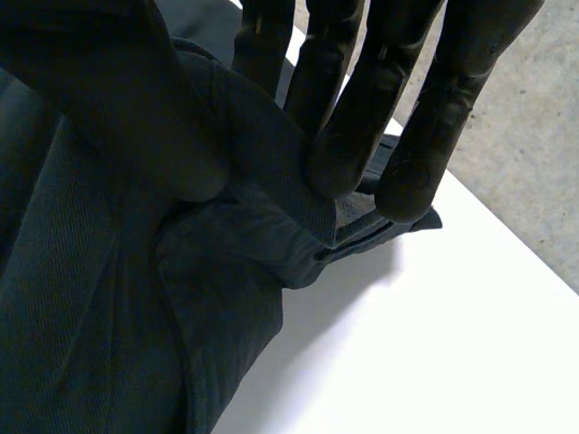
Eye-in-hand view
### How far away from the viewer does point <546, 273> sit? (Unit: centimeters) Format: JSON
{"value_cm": 55.3}

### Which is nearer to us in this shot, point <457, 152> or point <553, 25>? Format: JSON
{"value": "point <553, 25>"}

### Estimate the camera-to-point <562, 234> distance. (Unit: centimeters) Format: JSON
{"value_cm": 57.5}

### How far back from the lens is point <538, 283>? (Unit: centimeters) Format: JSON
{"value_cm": 53.1}

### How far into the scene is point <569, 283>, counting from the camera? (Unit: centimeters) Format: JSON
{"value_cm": 57.9}

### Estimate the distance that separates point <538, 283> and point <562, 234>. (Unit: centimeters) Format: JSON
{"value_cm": 9.2}

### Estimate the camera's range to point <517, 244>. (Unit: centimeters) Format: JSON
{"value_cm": 57.1}

